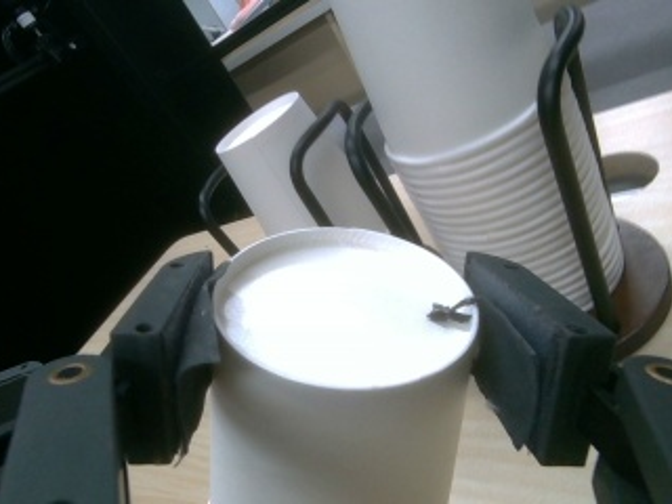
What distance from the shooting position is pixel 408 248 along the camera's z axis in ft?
0.38

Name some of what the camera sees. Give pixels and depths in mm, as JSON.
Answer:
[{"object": "cup", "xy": [339, 418], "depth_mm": 75}]

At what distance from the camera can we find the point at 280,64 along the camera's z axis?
6.214ft

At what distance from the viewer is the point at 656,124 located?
30.9 centimetres

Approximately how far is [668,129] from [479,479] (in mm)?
248

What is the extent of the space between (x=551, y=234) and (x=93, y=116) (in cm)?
144.0

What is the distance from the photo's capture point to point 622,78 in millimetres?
1604

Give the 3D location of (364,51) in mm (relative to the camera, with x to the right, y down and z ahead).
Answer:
(10, -75, 171)

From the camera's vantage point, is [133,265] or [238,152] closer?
[238,152]

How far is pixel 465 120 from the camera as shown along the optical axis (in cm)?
16.6

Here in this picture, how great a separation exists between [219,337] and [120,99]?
1.42m

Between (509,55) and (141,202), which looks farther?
(141,202)

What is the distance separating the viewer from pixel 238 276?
97 millimetres

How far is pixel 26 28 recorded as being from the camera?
3.867 ft

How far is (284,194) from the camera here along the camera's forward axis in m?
0.23

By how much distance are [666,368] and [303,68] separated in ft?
6.45

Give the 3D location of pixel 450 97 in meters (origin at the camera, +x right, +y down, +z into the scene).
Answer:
(0.040, -0.054, 0.164)

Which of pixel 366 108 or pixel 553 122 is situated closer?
pixel 553 122
